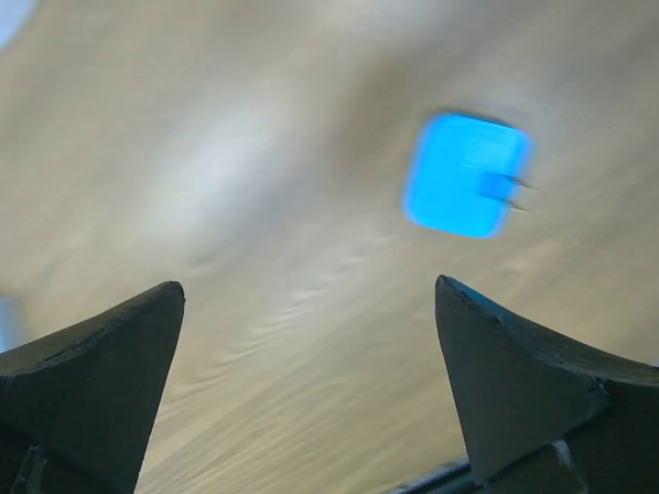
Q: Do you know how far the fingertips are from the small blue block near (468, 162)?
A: Approximately 134 millimeters.
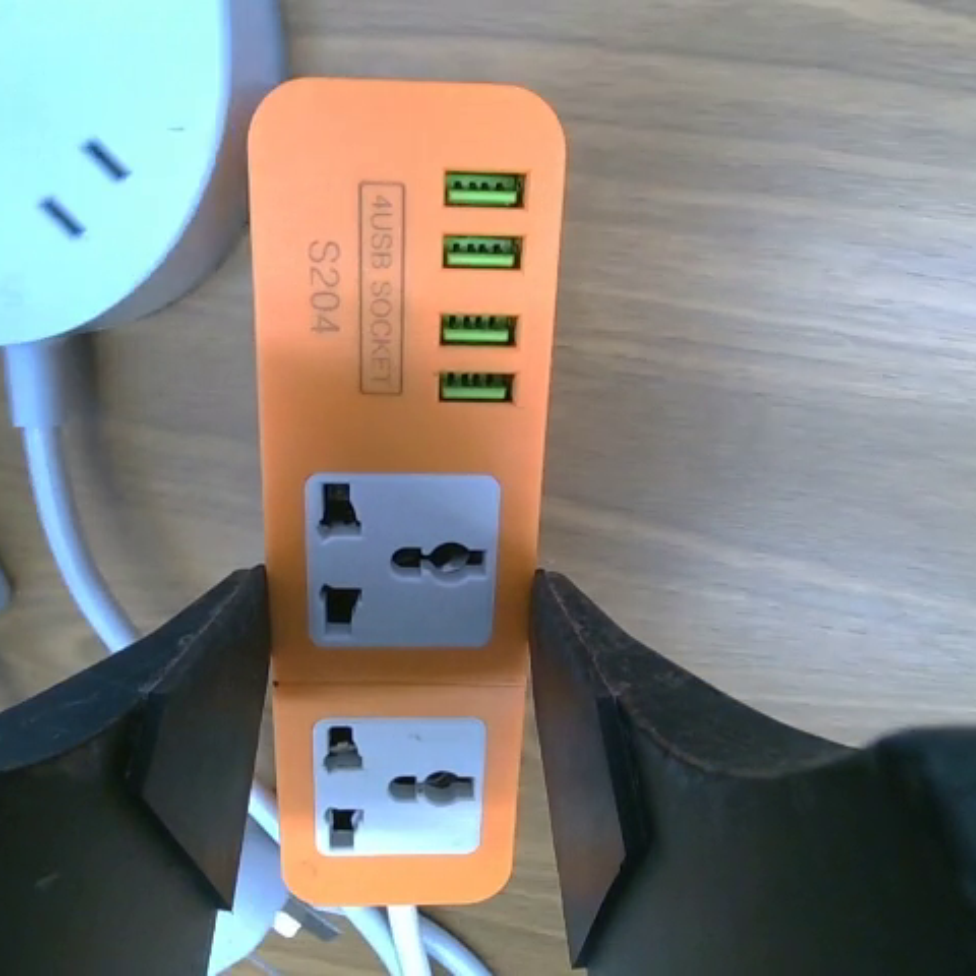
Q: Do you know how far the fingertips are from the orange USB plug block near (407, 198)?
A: Approximately 69 millimeters.
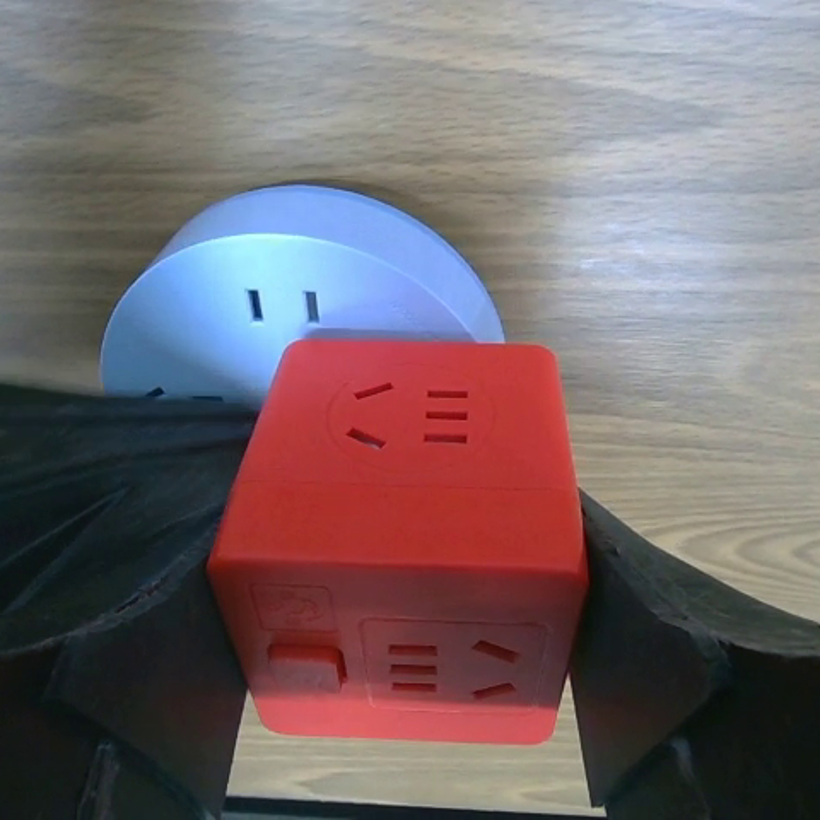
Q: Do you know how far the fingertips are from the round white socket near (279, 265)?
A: Approximately 58 millimeters.
